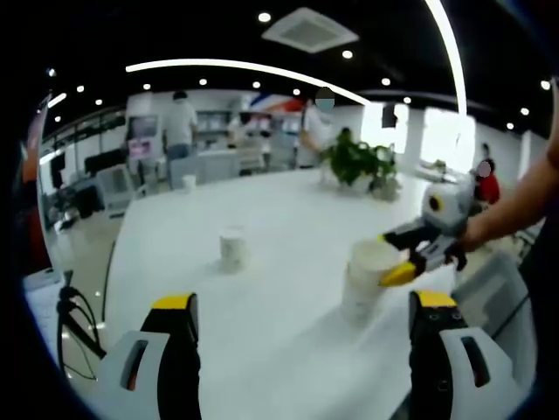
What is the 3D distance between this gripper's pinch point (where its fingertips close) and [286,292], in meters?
0.231

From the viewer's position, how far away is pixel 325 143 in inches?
64.50

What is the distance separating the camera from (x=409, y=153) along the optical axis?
4.704 m

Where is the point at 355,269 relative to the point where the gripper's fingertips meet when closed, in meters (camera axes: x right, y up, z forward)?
(0.079, -0.022, 0.106)

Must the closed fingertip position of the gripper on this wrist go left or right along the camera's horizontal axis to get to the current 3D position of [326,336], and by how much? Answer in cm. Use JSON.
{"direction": "right", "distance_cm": 4.7}

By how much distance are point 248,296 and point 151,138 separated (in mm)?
3008

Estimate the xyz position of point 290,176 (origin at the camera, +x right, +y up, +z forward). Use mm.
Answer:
(-50, 264, 1250)

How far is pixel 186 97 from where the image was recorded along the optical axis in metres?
1.708

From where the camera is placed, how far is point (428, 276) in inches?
14.25

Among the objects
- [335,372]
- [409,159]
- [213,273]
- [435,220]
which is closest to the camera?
[335,372]

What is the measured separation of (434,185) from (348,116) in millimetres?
6958

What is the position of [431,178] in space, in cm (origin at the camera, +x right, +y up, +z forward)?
(239.0, 66.0, 264.3)

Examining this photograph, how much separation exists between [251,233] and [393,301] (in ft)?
1.352

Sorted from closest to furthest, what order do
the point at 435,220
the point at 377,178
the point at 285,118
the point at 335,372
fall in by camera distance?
the point at 335,372, the point at 435,220, the point at 377,178, the point at 285,118

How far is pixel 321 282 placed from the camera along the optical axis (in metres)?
0.364

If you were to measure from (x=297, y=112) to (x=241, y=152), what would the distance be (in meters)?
3.800

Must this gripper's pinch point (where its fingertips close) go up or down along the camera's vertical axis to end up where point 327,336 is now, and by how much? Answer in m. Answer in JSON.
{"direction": "down", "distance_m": 0.139}

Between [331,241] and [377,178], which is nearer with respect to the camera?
[331,241]

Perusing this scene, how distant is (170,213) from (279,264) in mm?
515

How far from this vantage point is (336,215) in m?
0.679

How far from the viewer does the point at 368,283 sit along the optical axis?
22.1 centimetres

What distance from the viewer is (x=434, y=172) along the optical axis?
279.5 centimetres

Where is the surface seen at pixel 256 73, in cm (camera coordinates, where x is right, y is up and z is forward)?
(-121.3, 414.2, 417.1)

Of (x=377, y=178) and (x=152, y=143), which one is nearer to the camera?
(x=377, y=178)

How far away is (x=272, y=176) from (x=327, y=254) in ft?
2.896

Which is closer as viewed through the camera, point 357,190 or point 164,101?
point 357,190

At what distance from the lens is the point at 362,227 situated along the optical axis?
597mm
